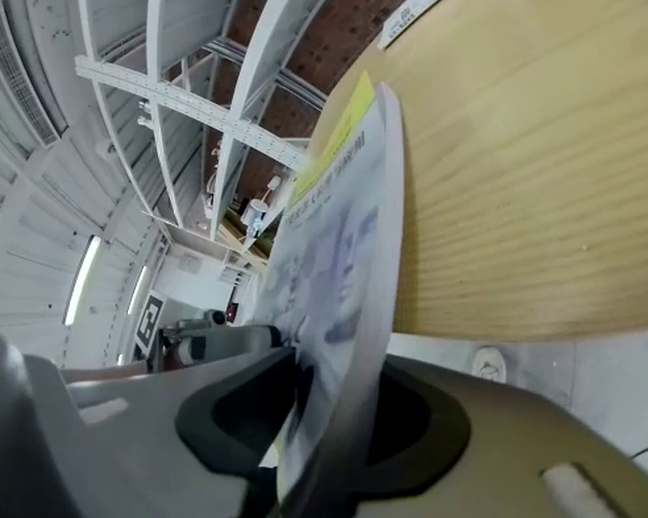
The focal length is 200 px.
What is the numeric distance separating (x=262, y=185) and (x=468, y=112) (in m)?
2.26

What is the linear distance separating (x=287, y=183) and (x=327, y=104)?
853 millimetres

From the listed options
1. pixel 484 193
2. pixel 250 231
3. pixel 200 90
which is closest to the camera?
pixel 484 193

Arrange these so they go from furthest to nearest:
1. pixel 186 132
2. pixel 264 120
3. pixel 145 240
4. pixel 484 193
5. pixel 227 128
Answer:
pixel 145 240
pixel 264 120
pixel 186 132
pixel 227 128
pixel 484 193

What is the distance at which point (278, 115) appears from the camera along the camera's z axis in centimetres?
126.1

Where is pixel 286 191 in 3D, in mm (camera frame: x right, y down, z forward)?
(-236, -420, 1191)

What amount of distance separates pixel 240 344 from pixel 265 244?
2.83 meters

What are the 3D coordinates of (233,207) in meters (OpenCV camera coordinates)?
(-1.240, -0.698, 2.536)

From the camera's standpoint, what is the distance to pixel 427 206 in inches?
3.44

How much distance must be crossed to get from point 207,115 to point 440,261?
1.02m

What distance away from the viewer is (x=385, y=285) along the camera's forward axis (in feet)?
0.31

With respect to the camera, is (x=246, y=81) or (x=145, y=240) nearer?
(x=246, y=81)

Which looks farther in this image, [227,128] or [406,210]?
[227,128]

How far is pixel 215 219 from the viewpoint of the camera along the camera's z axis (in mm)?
1698

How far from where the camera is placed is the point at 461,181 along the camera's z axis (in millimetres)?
73

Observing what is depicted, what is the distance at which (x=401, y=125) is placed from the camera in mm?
116

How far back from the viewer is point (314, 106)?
1.07 metres

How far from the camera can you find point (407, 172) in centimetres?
10.5

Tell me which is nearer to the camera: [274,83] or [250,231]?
[274,83]

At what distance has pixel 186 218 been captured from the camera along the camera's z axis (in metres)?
2.10

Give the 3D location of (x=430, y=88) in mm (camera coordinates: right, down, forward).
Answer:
(77, -123, 106)

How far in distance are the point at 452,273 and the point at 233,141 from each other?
1070mm

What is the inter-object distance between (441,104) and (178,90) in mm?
1021
